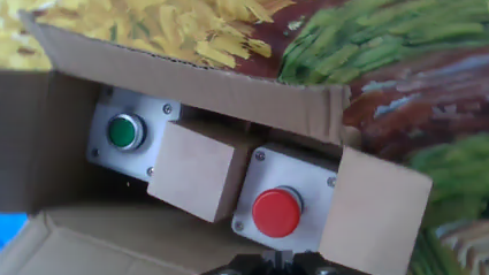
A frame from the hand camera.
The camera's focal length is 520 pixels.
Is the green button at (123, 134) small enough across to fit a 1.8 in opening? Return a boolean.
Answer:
True
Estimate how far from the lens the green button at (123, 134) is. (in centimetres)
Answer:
34.7
